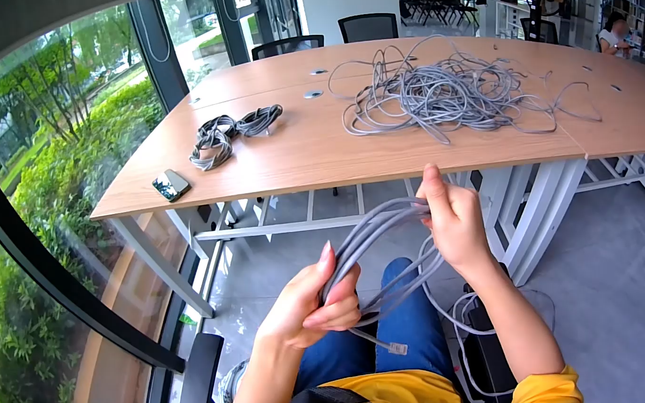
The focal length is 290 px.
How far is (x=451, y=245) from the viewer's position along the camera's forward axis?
0.24 meters

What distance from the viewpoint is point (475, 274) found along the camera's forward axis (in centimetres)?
23.8

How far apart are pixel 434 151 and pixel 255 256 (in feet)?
4.17

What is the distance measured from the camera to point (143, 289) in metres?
1.24

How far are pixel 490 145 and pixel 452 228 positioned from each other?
46.9 cm

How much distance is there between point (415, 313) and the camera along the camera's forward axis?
555 millimetres

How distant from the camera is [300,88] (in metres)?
1.02

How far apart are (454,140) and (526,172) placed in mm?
608

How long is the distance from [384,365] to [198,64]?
369.5 cm

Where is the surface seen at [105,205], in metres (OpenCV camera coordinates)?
(-0.661, 0.014, 0.703)

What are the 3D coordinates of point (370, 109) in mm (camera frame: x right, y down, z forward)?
(129, -255, 768)

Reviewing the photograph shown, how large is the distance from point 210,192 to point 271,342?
0.46 metres

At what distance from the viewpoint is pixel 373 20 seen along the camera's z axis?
2.02 meters

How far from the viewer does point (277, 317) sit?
245 millimetres

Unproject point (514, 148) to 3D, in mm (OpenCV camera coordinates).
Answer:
(443, -122, 561)

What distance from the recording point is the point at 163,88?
1262 mm

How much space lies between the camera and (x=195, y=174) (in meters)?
0.72
